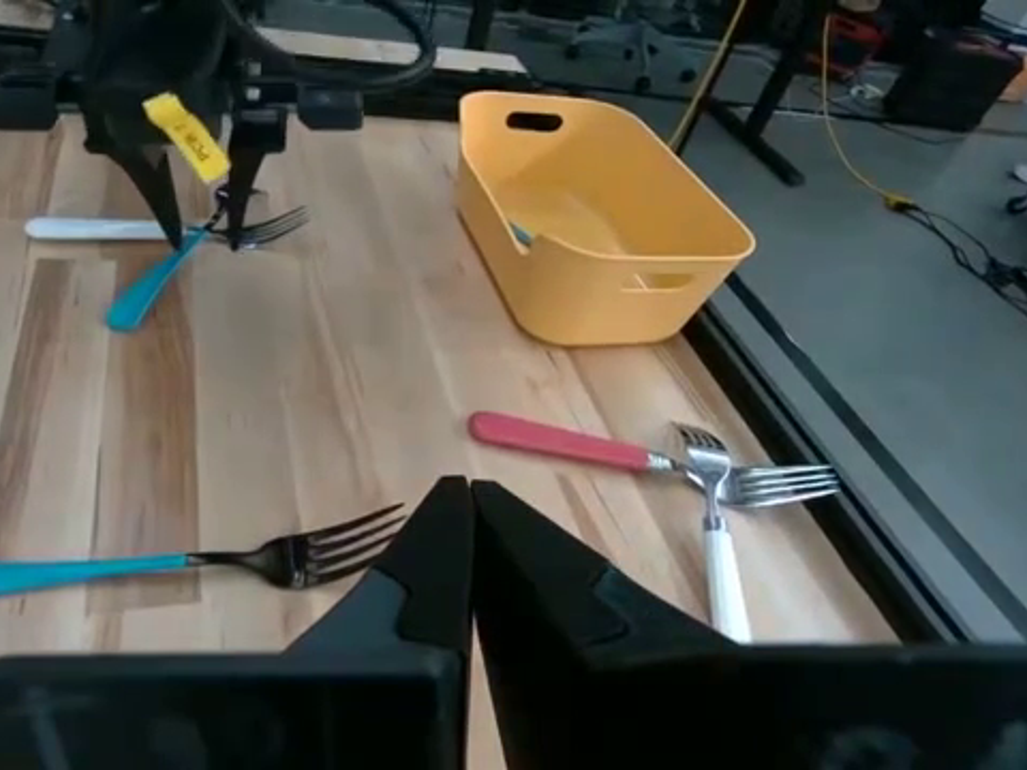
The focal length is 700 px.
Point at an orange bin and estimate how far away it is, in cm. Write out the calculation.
Position in the image: (627, 212)
Opposite edges: (460, 102), (682, 324)
Span in pixels = sqrt((682 - 460)**2 + (324 - 102)**2) = 314 px
Real span ~ 21.9 cm
Depth = focal length * real span / span in pixels = 700 * 21.9 / 314 = 48.8 cm
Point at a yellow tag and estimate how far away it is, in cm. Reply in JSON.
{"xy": [167, 114], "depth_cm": 28.9}
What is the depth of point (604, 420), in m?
0.400
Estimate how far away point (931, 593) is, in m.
0.330
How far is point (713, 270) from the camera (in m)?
0.406
